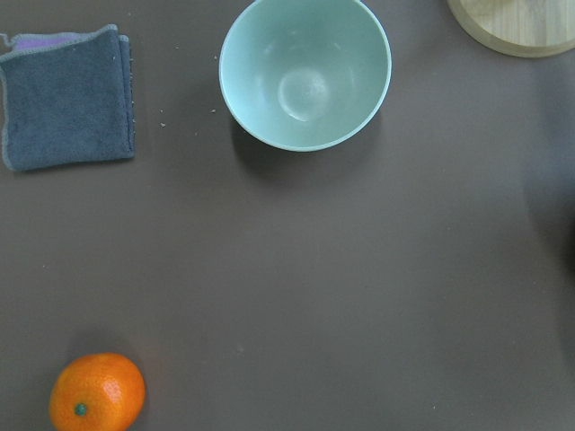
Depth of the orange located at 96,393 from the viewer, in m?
Somewhere near 0.326 m.
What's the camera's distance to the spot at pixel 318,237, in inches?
About 14.7 in from the camera.
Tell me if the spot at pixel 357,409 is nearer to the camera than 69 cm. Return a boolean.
true
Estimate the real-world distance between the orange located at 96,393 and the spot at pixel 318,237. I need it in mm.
Around 220 mm, point to point.
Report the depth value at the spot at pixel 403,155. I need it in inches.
That's 14.6 in.
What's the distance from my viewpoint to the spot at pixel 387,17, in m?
Estimated at 0.382 m.
